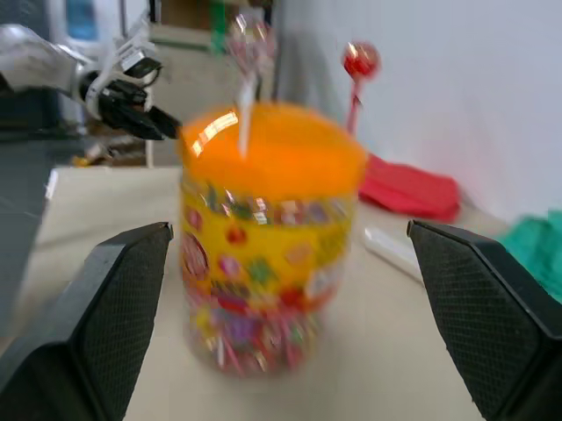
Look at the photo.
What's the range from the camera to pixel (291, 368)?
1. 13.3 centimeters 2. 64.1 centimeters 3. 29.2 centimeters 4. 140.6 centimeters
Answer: 3.
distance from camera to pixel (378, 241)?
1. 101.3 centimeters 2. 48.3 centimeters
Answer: 2.
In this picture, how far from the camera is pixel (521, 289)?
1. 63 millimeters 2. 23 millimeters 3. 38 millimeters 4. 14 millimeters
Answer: 1.
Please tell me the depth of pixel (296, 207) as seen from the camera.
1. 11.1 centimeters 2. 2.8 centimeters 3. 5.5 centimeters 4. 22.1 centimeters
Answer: 4.
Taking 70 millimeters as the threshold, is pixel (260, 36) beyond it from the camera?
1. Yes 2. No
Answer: 1.
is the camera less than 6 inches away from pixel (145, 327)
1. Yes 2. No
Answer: 1.
